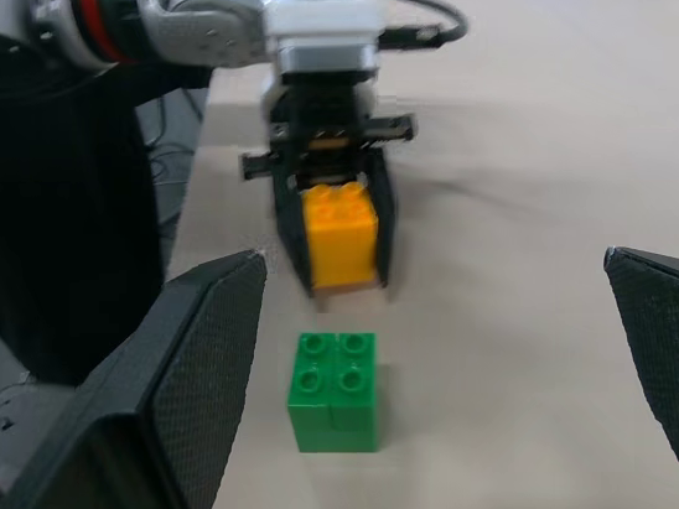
- Tell me if the green cube @ x=331, y=390 would slide into a 2 cm opening without touching the sides.
- No
- how long is the thing, the green cube @ x=331, y=390
- 4.4 cm
- Tell me the distance between the yellow cube @ x=336, y=234 and the green cube @ x=331, y=390.
- 7.8 cm
- How far is the green cube @ x=331, y=390 from me, looking through this camera?
- 16.9 cm
